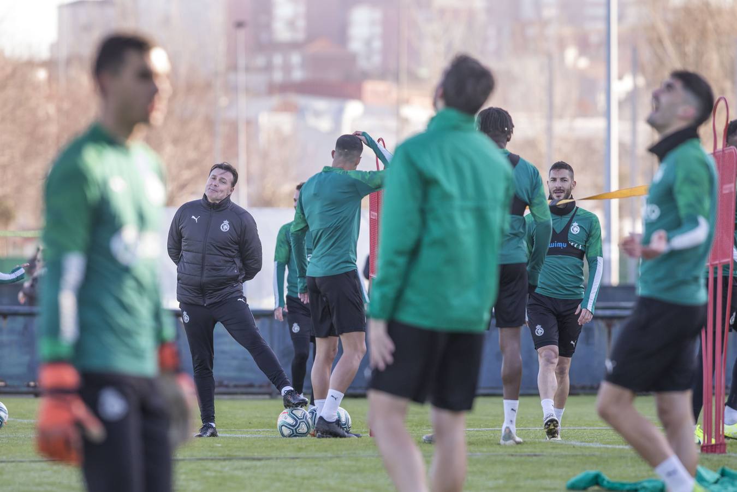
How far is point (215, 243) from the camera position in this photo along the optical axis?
1945 centimetres

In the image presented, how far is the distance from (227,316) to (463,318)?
33.0ft

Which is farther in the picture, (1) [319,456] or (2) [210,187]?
(2) [210,187]

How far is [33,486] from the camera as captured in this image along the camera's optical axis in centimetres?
1355

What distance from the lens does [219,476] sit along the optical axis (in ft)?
46.8

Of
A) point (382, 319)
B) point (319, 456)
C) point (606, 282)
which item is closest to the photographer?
point (382, 319)

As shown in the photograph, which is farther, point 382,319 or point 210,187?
point 210,187

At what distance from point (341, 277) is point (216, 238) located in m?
1.64

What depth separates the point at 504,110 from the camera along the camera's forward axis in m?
17.1

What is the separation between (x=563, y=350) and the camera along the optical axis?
1953 cm

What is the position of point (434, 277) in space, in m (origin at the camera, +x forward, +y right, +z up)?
(9.41, 0.25, -0.12)

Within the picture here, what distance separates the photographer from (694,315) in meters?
11.3

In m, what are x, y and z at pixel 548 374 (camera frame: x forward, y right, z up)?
(18.53, 1.38, -0.98)

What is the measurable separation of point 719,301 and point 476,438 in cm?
358

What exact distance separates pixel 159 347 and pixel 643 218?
399 centimetres

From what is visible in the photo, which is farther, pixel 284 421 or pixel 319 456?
pixel 284 421

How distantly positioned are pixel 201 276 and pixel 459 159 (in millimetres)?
9904

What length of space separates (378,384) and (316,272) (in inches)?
345

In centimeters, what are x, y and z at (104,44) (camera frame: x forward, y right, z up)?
(802, -87, 66)

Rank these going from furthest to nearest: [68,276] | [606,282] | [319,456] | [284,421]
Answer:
[606,282] > [284,421] > [319,456] > [68,276]

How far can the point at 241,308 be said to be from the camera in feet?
63.8

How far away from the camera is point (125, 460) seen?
7453mm

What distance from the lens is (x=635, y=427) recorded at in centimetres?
1126
